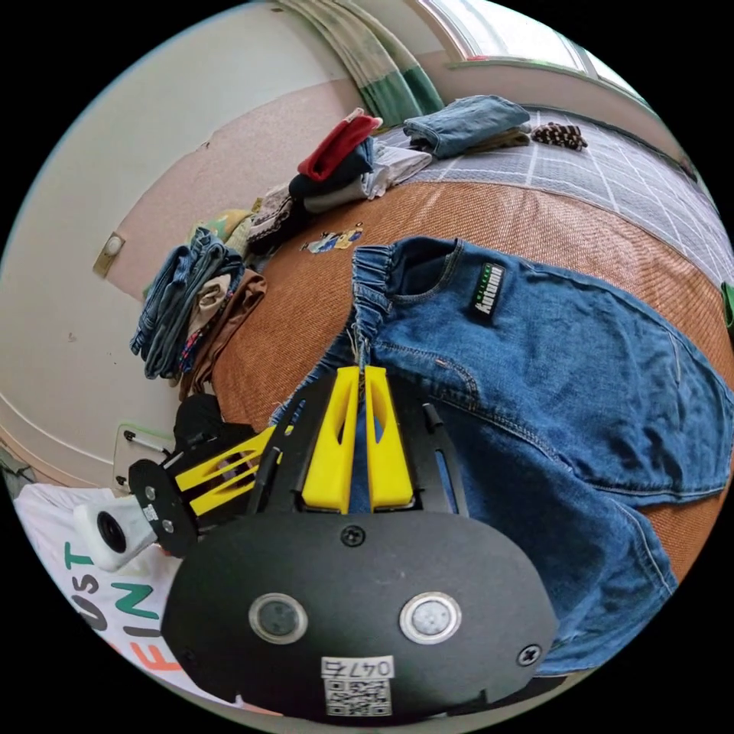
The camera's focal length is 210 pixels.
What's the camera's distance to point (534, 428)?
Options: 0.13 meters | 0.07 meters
0.13 meters
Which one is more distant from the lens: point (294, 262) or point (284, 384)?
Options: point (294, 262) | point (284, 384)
point (294, 262)
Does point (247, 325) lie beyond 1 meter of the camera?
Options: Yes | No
No
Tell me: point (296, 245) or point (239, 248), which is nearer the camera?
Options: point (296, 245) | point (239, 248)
point (296, 245)
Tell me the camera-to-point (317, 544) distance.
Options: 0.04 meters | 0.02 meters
0.04 meters
